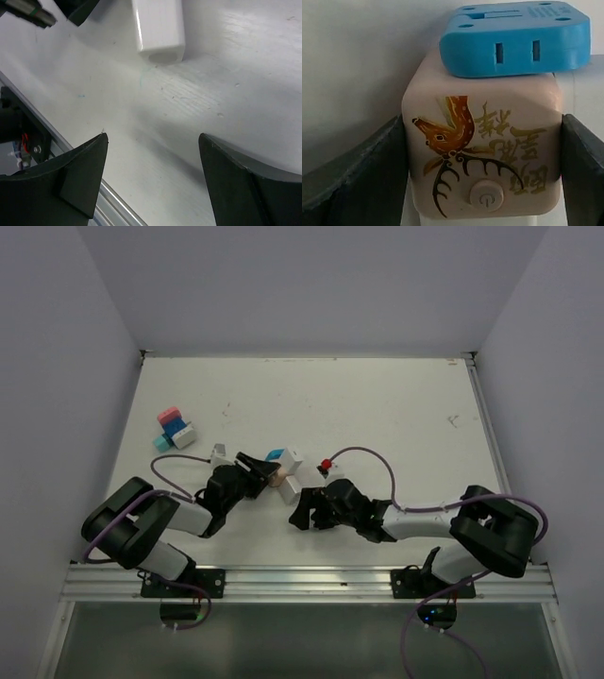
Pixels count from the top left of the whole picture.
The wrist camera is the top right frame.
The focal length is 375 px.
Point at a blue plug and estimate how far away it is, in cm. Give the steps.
Position in the image: (517, 38)
Edges: (439, 44), (591, 33)
Size in pixels = √((591 - 439)² + (44 - 33)²) = 152 px
Actual size ≈ 5.4 cm
Distance = focal length · actual size / size in pixels = 375 · 5.4 / 152 = 13.3 cm
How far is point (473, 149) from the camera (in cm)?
13.0
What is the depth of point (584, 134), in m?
0.121
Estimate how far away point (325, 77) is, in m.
0.131
